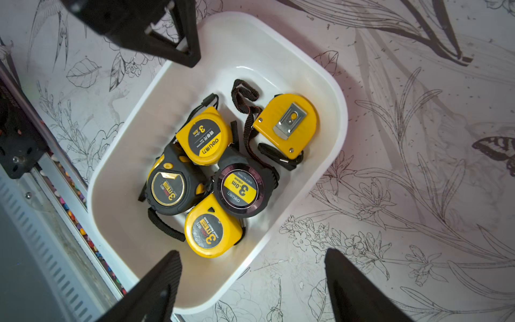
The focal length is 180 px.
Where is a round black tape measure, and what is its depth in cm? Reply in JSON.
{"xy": [244, 181], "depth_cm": 18.6}
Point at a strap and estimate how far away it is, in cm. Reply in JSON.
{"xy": [167, 229], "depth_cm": 22.6}
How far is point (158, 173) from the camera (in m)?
0.203
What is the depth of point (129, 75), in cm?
24.8
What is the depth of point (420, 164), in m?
0.193
